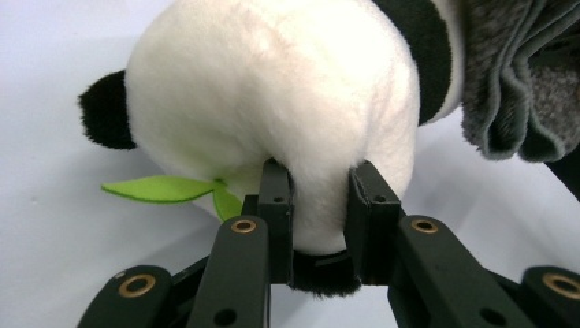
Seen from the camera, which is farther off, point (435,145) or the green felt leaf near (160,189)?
point (435,145)
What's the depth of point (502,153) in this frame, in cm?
18.5
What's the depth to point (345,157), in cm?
8.9
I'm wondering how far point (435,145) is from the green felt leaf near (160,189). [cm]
30.9
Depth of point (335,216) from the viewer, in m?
0.097
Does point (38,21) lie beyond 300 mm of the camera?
nope
